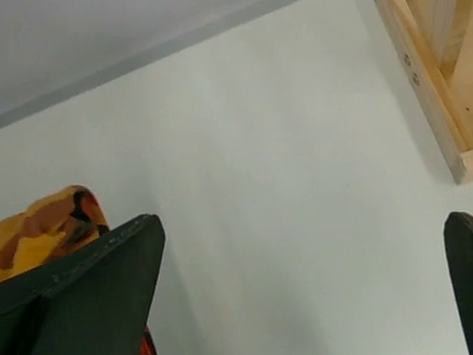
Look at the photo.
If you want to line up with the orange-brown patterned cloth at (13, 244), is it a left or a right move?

left

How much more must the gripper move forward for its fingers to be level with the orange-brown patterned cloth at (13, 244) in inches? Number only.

2.8

